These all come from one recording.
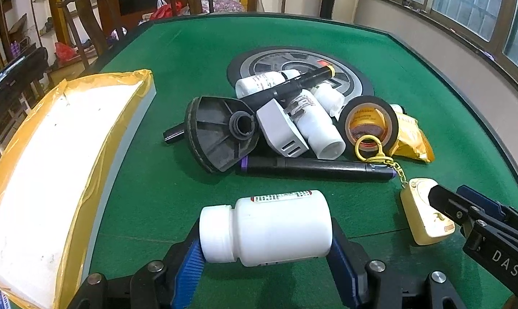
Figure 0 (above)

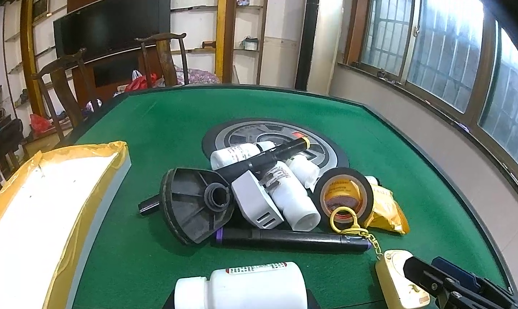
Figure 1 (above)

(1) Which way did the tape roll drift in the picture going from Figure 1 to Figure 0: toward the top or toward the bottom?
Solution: toward the top
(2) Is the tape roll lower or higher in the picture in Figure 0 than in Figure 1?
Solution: higher
